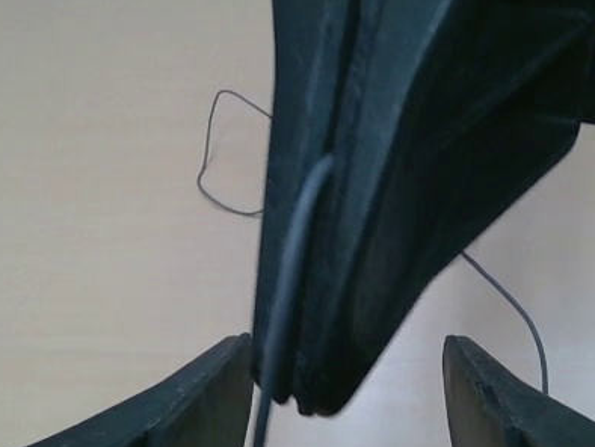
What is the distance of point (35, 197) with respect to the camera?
47.6 cm

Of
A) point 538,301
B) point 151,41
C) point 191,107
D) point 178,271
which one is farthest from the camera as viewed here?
point 151,41

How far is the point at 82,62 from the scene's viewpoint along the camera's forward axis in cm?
56.3

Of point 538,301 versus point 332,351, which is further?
point 538,301

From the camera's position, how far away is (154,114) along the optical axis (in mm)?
506

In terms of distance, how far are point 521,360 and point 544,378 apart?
0.016 m

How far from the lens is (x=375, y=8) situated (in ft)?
0.245

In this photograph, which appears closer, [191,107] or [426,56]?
[426,56]

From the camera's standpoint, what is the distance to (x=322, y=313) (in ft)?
0.251

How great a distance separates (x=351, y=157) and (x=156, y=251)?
364mm

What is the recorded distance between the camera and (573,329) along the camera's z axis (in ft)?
1.078

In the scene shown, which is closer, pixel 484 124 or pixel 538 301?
pixel 484 124

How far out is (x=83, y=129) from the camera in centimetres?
51.1

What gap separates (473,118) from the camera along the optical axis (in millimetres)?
91

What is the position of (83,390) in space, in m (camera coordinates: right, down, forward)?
(-0.130, 0.103, 0.370)

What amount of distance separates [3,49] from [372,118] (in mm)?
609

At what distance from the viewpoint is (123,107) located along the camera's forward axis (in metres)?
0.518

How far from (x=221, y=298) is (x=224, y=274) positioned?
0.018 metres

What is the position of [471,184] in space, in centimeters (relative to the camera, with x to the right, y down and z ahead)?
(3.1, -0.7, 10.4)

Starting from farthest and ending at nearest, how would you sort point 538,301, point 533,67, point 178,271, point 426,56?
point 178,271
point 538,301
point 533,67
point 426,56

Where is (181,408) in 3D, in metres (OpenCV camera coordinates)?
(-0.019, 0.030, 0.096)

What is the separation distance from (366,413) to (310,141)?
0.912 feet

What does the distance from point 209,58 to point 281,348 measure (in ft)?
1.602
